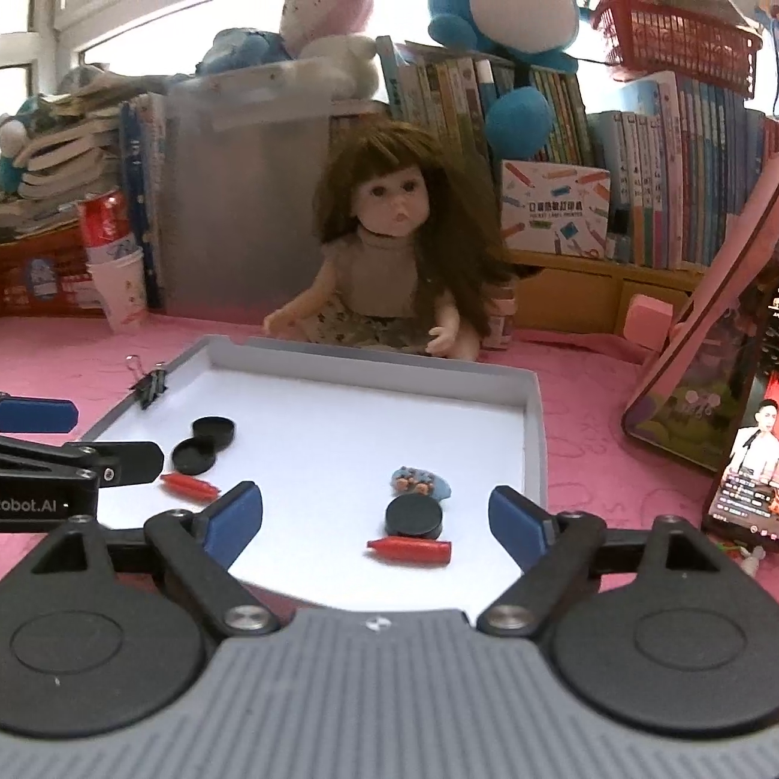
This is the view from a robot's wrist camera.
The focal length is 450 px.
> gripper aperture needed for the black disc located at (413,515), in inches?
1.3 inches
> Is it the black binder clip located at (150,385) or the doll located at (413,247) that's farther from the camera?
the doll
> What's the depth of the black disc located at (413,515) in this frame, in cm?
25.0 centimetres
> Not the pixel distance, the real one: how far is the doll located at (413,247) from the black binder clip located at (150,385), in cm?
25.8 centimetres
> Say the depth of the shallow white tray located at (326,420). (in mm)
345 millimetres
